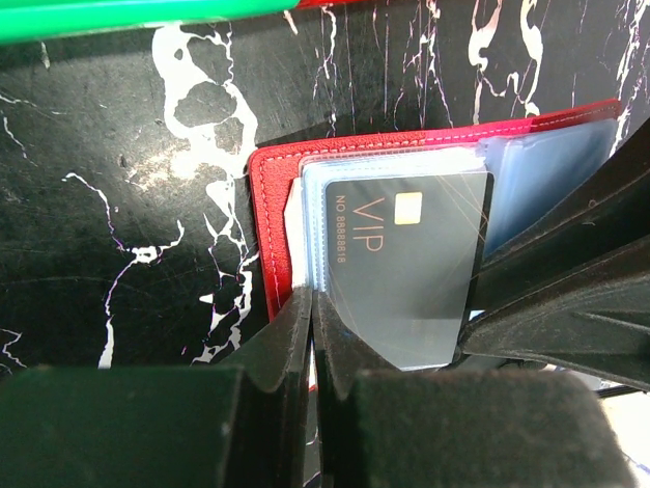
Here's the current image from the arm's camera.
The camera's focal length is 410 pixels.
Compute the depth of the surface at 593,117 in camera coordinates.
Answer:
roughly 5.8in
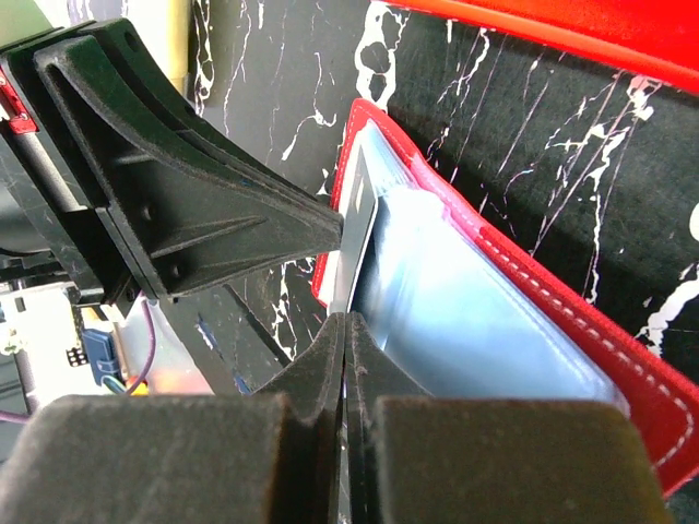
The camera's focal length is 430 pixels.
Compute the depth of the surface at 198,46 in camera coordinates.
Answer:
roughly 10.9in
